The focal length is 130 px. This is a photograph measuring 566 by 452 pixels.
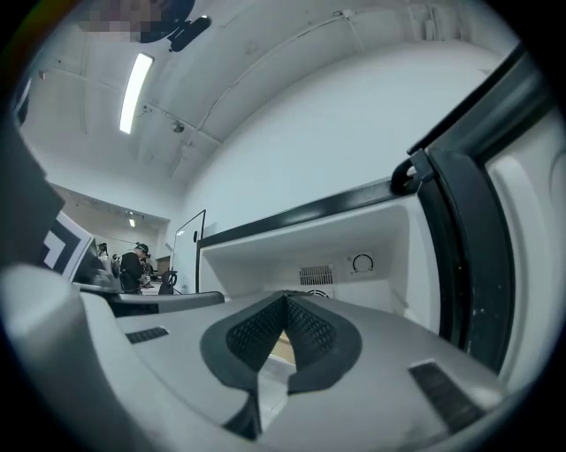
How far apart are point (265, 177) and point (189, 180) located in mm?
2707

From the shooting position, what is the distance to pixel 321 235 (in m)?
0.164

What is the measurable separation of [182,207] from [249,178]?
231.1 centimetres

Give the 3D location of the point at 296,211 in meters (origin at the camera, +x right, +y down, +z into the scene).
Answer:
(0.015, -0.015, 0.159)

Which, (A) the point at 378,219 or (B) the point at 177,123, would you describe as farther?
(B) the point at 177,123

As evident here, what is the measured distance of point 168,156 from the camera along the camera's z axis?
6.934ft

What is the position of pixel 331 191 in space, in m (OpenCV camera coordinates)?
(0.249, -0.174, 0.673)

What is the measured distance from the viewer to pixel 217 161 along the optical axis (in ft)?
5.811

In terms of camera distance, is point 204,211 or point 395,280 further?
point 204,211

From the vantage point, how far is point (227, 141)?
1770 millimetres

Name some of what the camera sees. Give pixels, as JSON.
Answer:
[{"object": "container", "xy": [283, 349]}]

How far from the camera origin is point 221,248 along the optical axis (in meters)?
0.240

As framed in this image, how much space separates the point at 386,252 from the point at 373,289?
86 mm

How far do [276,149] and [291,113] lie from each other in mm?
444

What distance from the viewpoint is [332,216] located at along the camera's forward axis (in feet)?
0.440

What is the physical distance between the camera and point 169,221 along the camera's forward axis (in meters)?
2.464

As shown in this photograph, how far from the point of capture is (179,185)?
265.0 centimetres

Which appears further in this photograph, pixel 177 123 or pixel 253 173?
pixel 177 123
